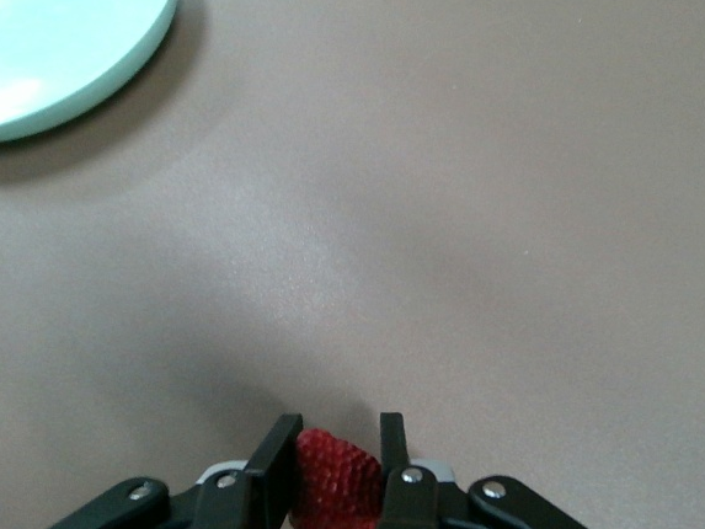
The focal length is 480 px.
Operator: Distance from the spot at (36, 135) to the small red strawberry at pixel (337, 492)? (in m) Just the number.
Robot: 0.257
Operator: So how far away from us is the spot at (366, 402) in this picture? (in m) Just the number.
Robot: 0.181
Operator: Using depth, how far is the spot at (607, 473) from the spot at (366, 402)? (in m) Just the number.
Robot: 0.088
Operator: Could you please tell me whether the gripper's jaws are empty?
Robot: No, they aren't empty.
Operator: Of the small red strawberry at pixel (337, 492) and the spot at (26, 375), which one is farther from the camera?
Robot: spot at (26, 375)
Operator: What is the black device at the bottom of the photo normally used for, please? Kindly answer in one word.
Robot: Gripping
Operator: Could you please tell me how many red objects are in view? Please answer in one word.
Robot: One
